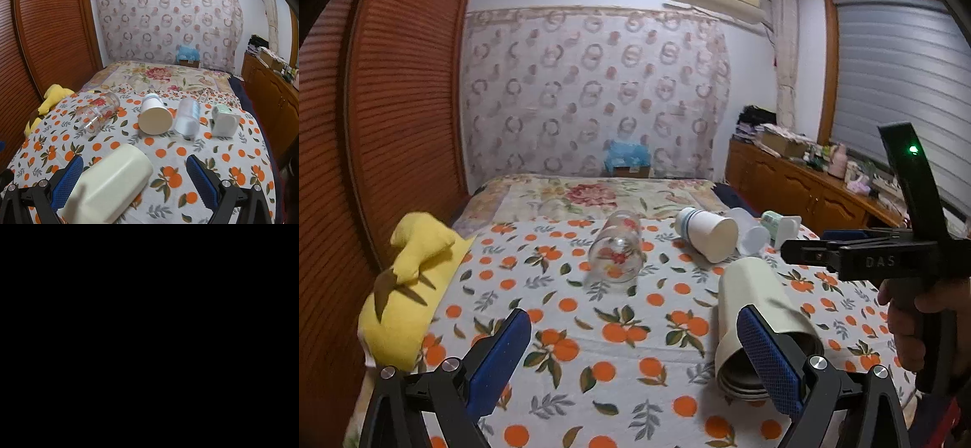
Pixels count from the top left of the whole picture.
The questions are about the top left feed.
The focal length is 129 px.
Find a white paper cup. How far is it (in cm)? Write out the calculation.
Position in the image: (154, 116)
Edge pixels: (140, 111), (173, 119)
Apparent span = sqrt((173 - 140)^2 + (119 - 111)^2) = 34 px
Real span: about 6.7 cm
Distance = focal length * real span / apparent span = 129 * 6.7 / 34 = 25.4 cm
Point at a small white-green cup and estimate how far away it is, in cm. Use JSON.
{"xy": [224, 122], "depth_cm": 22.9}
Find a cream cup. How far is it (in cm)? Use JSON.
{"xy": [110, 191], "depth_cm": 13.5}
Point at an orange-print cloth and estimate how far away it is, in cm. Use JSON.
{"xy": [177, 220], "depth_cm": 14.5}
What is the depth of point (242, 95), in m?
0.781
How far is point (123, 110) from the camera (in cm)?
35.5
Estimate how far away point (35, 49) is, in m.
0.585
